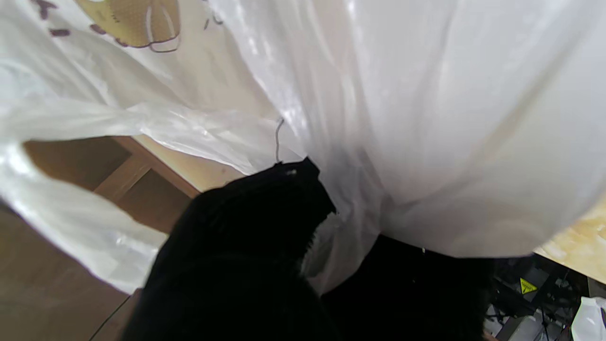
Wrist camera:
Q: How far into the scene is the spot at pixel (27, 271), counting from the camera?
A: The estimated depth of the spot at pixel (27, 271) from the camera is 327 millimetres.
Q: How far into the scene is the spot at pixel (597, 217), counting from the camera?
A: The estimated depth of the spot at pixel (597, 217) from the camera is 255 millimetres.
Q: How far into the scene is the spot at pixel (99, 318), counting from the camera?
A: The estimated depth of the spot at pixel (99, 318) from the camera is 389 millimetres.
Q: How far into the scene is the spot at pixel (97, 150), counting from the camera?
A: The estimated depth of the spot at pixel (97, 150) from the camera is 354 millimetres.
